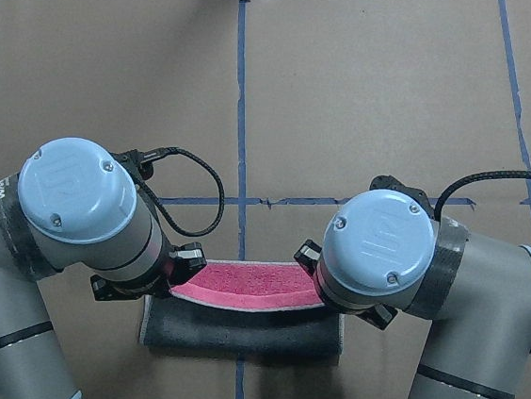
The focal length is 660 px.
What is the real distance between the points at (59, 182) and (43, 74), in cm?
58.0
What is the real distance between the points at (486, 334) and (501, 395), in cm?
4.6
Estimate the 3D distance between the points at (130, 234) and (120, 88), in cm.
51.1
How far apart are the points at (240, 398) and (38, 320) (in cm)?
34.4
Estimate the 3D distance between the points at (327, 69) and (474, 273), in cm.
58.1
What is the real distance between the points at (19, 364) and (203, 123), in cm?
54.1
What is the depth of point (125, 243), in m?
0.532
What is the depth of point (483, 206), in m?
0.899
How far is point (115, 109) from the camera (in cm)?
94.4
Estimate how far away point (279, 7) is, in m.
1.019
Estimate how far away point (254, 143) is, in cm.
93.1
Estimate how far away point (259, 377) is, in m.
0.815
